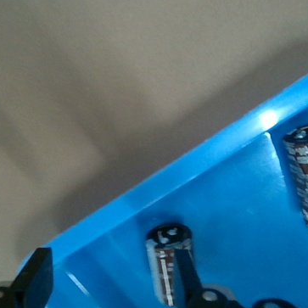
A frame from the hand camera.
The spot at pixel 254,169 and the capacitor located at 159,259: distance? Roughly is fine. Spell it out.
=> Eight centimetres
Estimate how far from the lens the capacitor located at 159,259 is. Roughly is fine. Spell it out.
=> Twenty centimetres
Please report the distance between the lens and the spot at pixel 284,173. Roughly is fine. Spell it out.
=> Twenty-one centimetres
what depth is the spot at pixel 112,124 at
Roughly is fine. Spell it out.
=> Twenty-one centimetres
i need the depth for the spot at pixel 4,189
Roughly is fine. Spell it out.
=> Twenty-three centimetres
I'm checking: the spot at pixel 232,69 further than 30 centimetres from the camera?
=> No
